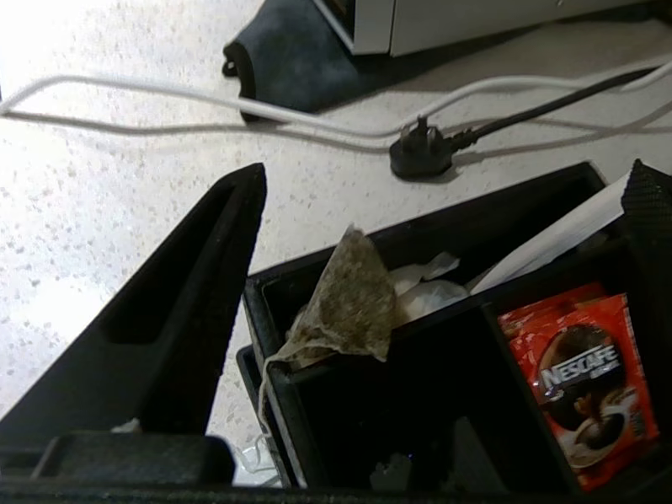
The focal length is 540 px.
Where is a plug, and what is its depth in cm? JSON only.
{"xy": [423, 151], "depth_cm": 34.4}
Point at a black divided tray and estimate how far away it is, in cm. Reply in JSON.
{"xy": [434, 374], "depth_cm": 22.1}
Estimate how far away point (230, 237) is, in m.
0.096
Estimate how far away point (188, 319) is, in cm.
7.9
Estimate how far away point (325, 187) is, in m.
0.339
